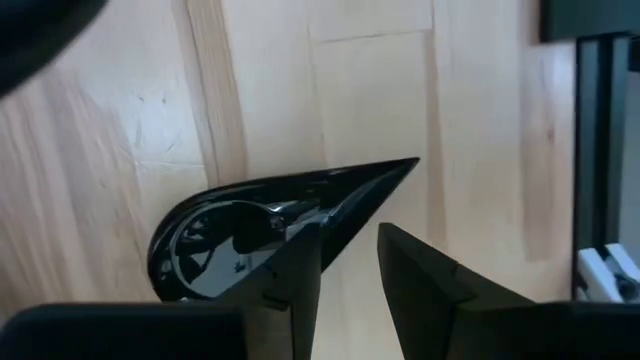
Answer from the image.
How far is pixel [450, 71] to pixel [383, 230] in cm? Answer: approximately 6.5 cm
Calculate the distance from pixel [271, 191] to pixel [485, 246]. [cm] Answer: approximately 9.1 cm
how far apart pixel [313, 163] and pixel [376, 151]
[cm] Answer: approximately 2.4 cm
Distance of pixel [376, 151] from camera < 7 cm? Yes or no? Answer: no
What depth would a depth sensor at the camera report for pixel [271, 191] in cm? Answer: approximately 11.4 cm
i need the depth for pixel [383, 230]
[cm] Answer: approximately 10.2 cm
